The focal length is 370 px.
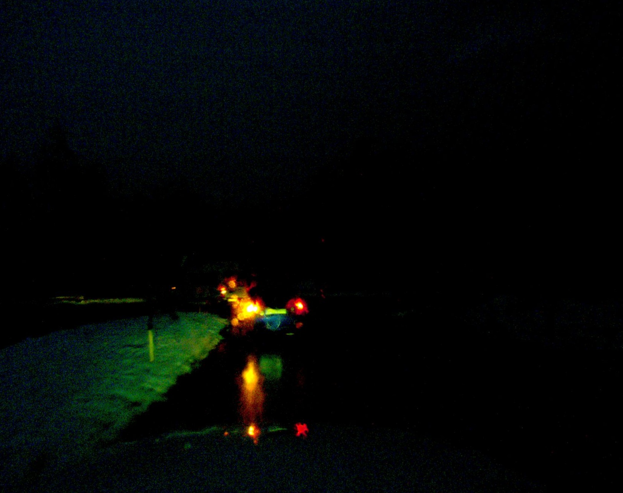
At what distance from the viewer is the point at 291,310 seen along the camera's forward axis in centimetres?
948

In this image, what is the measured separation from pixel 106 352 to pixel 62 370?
1624 mm

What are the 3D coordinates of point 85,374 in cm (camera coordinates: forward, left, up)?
(507, 337, -187)

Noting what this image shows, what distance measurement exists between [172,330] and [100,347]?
282 centimetres

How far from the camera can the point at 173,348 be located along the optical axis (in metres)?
7.48

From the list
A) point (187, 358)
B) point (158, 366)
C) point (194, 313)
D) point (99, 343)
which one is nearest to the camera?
point (158, 366)

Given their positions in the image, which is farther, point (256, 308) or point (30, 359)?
point (256, 308)

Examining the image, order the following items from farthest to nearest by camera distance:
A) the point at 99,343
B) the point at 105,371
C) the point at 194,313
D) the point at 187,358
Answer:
the point at 194,313 > the point at 99,343 > the point at 187,358 > the point at 105,371

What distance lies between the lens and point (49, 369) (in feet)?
17.5

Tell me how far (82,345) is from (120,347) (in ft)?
2.70

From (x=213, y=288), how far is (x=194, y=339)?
1094 centimetres

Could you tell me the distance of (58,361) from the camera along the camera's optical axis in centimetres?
593

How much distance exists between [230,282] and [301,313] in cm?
1042

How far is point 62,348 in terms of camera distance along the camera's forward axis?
6.93m

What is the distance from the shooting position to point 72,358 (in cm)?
609

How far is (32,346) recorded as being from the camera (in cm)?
732

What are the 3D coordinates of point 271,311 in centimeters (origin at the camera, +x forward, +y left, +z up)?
(941, 105, -166)

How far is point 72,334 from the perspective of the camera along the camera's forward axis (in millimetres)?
8949

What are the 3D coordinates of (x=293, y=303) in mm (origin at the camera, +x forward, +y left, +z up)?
(9550, 482, -1466)

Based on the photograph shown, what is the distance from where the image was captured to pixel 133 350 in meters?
7.03

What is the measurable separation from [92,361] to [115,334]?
10.4 ft

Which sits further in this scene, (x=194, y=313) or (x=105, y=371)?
(x=194, y=313)

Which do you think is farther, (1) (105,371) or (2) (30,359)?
(2) (30,359)
